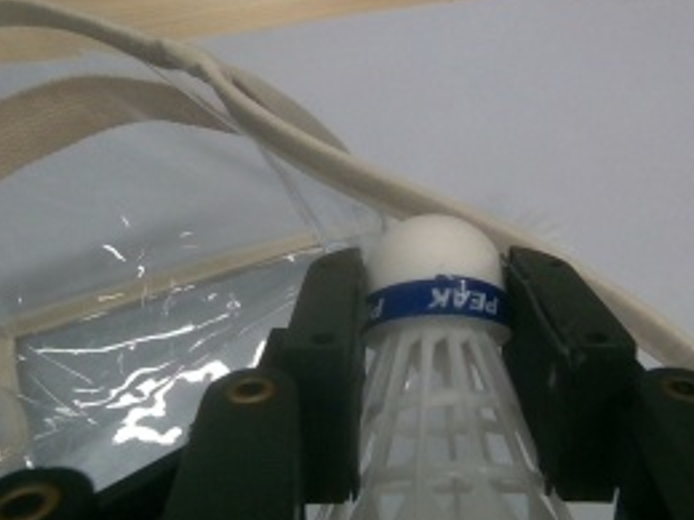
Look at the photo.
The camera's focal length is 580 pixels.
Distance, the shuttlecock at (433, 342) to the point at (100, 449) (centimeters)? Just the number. 23.5
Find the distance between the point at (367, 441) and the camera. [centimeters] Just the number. 8.7
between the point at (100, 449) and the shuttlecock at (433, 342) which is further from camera point at (100, 449)
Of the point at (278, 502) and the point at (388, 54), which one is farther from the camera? point at (388, 54)
